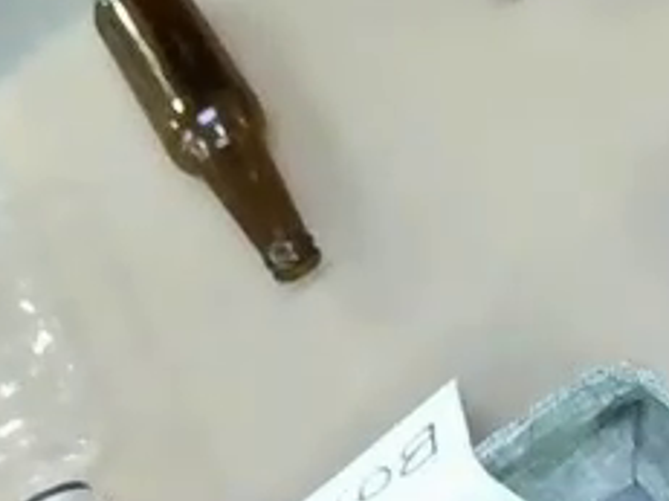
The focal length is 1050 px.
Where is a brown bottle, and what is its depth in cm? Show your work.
Location: (204, 108)
Opposite edges: (166, 152), (257, 100)
Size in pixels = √((257 − 166)² + (152 − 100)²) = 105 px
Physical size ≈ 5.2 cm
Depth = focal length × physical size / size in pixels = 1050 × 5.2 / 105 = 52.0 cm
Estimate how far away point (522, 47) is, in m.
0.511
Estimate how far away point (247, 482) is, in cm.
51.3
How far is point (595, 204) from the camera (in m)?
0.483
